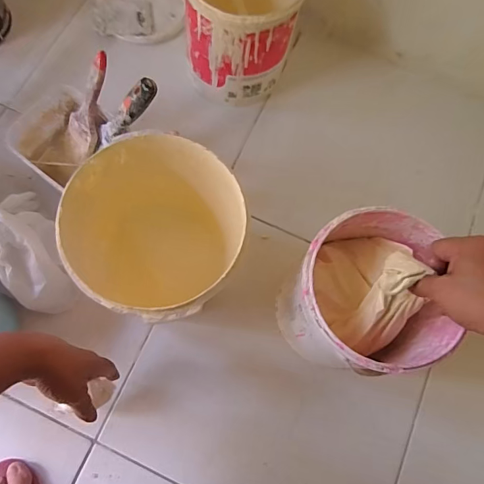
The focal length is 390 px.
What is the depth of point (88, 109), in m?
0.579
